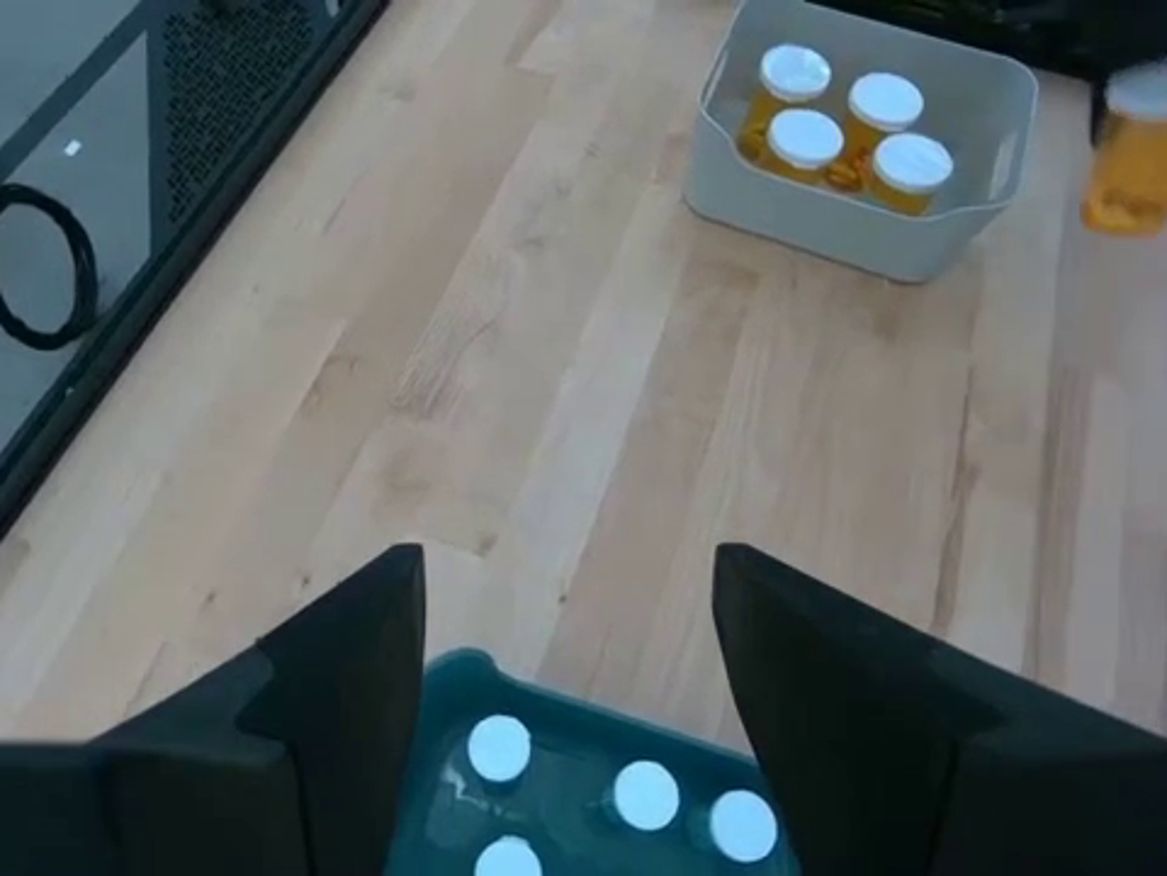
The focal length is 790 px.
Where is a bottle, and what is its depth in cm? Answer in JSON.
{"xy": [1163, 96], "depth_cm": 35.3}
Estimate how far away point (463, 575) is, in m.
0.42
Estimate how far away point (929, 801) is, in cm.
6.1
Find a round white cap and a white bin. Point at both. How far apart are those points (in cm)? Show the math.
Round white cap: at (645, 782), depth ≈ 32.5 cm
White bin: at (978, 86), depth ≈ 51.2 cm
Offset across the image ≈ 45.3 cm
Depth offset = 51.2 - 32.5 = 18.7 cm
Distance = sqrt(offset across the image^2 + depth offset^2) = sqrt(45.3^2 + 18.7^2) = 49.0 cm
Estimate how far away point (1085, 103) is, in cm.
59.8
